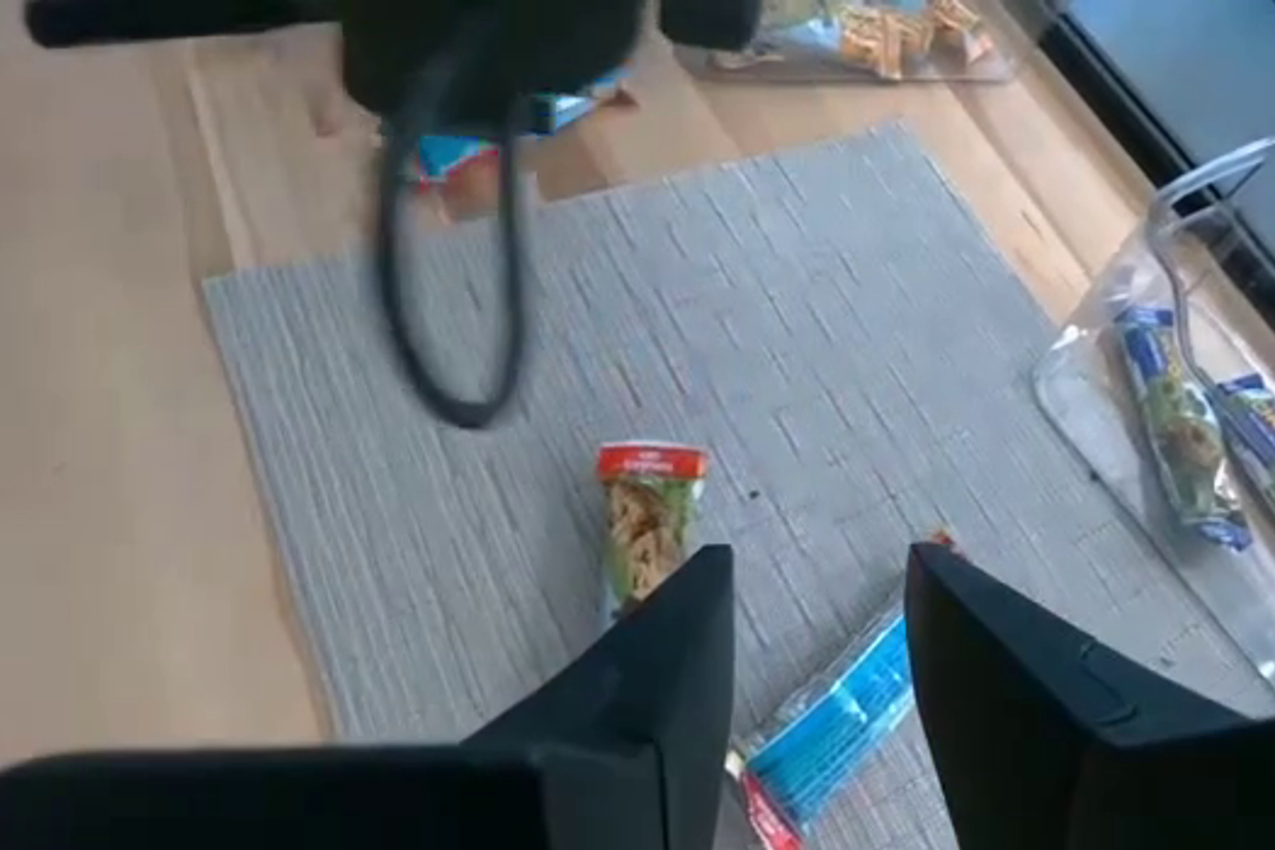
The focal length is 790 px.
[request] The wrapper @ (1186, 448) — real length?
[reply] approx. 5.0 in
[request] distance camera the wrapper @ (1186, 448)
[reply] approx. 14.3 in
